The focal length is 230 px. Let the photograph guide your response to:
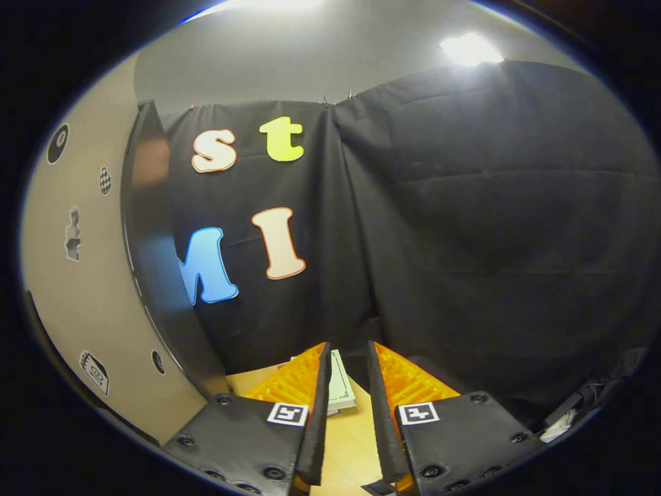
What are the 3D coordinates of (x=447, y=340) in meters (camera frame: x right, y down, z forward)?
(0.403, 0.369, 0.627)

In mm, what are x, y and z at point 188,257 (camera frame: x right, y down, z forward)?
(-465, 33, 608)

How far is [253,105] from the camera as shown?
28.96 inches

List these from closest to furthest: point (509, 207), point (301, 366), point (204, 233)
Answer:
point (301, 366)
point (509, 207)
point (204, 233)

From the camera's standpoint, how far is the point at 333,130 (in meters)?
0.87

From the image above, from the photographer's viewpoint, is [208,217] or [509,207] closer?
[509,207]

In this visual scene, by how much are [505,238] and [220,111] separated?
115.0cm

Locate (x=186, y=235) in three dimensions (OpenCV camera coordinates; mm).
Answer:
(-473, -50, 611)

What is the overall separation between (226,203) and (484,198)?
823mm

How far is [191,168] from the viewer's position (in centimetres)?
62.2

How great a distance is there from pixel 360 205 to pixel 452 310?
21.02 inches

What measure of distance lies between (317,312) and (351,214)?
0.46 metres

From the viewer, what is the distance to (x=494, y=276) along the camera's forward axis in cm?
50.7

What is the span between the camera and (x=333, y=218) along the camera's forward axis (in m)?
0.84

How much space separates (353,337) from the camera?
84.8 centimetres

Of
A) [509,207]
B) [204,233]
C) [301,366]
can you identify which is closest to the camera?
[301,366]

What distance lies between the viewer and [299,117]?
0.85 m

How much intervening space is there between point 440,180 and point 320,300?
66.4cm

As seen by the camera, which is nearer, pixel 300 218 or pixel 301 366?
pixel 301 366

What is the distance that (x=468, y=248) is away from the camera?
1.826 ft

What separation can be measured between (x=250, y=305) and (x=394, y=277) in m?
0.52

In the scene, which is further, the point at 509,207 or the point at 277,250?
the point at 277,250

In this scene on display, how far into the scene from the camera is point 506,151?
0.41 m
